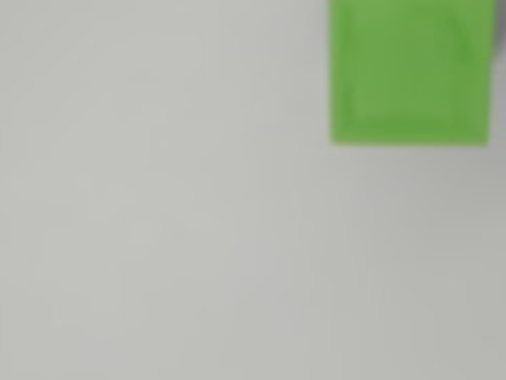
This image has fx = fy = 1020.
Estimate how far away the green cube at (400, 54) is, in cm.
33.4
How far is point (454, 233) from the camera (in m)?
0.47
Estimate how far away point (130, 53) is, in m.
0.44
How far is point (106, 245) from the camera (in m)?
0.47
